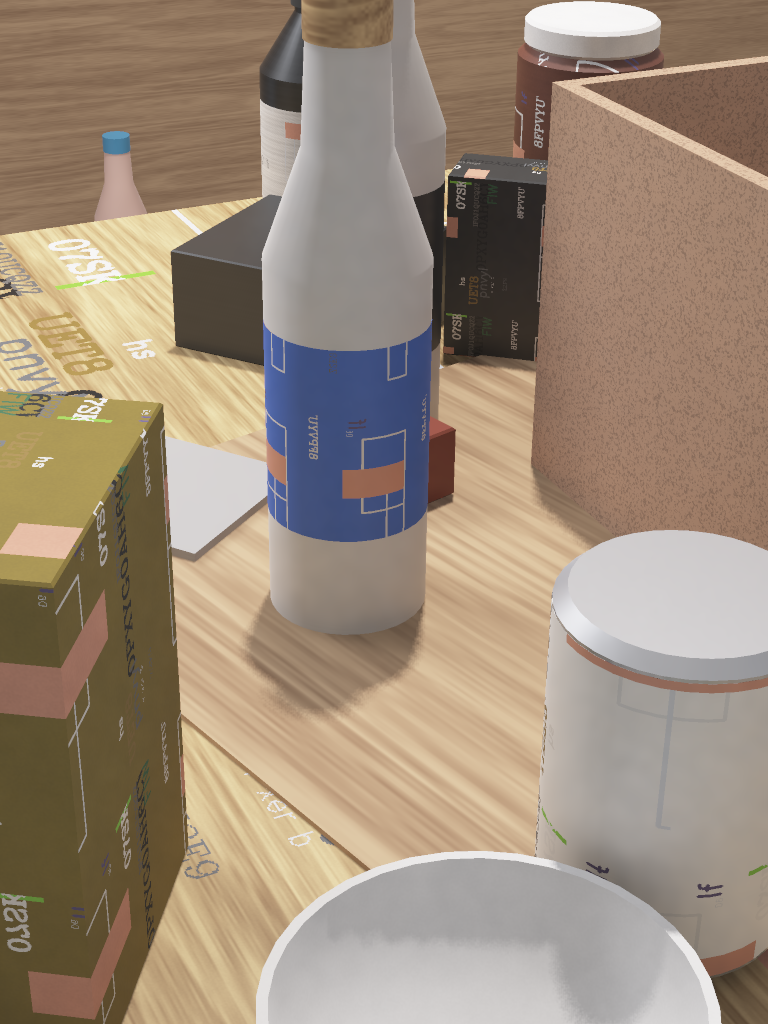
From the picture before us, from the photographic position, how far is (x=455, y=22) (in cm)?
334.4

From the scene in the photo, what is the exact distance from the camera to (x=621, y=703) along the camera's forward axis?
0.453 meters

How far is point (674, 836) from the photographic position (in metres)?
0.466

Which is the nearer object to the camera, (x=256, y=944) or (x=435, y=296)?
(x=256, y=944)

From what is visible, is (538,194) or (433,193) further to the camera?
(538,194)

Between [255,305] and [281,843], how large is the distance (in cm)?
36.7

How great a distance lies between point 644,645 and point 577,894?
75 millimetres

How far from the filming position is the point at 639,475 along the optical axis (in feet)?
2.269

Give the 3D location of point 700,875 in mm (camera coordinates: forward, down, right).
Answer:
(473, 98, 85)

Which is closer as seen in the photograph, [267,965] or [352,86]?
[267,965]

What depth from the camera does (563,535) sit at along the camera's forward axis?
719 millimetres

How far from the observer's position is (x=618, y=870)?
18.80 inches

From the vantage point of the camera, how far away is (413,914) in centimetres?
47.9

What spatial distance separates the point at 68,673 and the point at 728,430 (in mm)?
303

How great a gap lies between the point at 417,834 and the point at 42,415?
18.4 centimetres

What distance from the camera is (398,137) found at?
72.3 cm

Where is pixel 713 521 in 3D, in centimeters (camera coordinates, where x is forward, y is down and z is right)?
(64.9, 0.4, 12.2)

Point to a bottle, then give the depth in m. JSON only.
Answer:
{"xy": [347, 344], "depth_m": 0.595}
